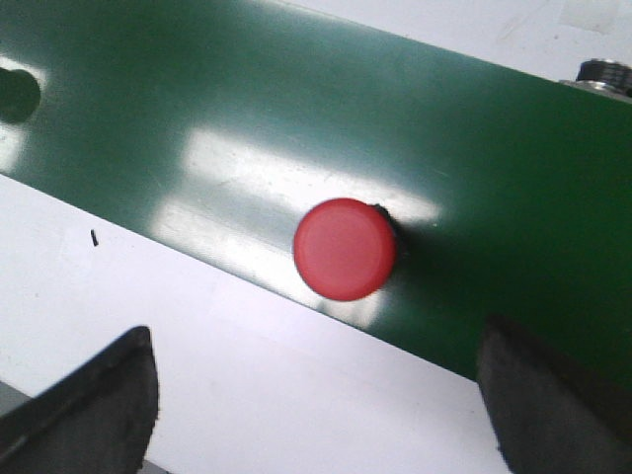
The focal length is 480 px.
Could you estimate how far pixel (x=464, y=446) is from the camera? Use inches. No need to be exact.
12 in.
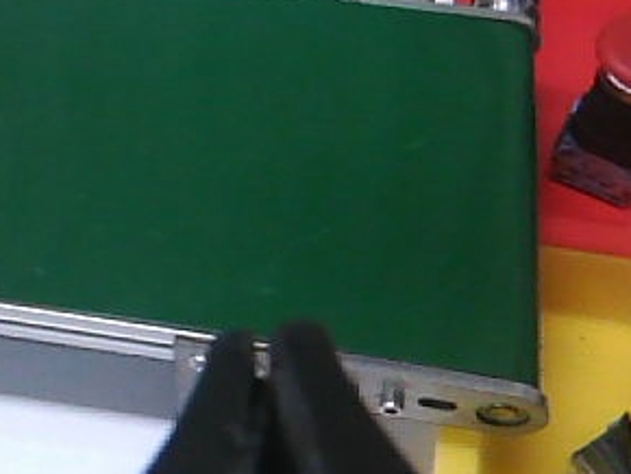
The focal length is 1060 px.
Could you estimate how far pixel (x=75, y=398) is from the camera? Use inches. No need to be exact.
15 in.
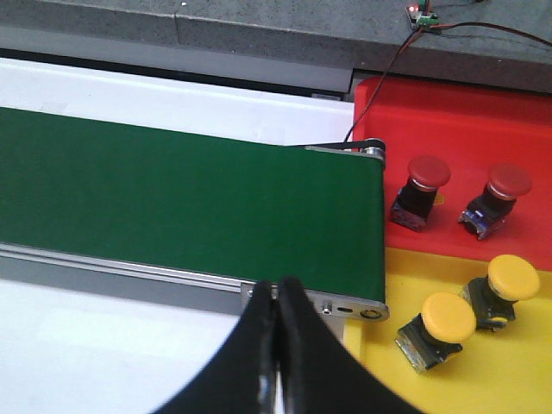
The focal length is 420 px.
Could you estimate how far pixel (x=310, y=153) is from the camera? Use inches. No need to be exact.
16 in.
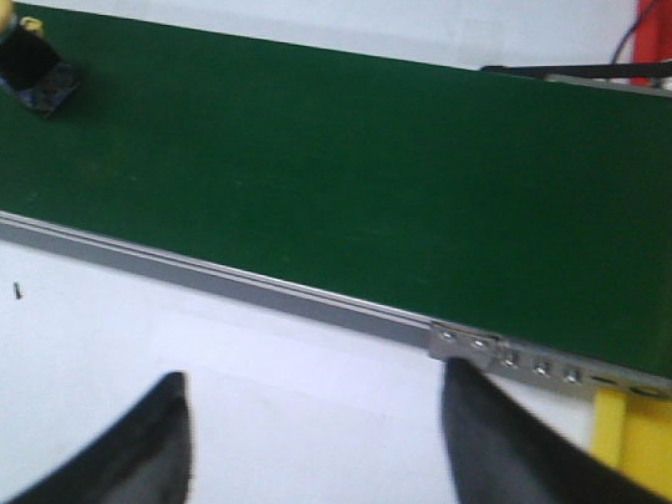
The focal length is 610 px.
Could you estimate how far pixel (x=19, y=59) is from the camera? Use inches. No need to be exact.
14 in.
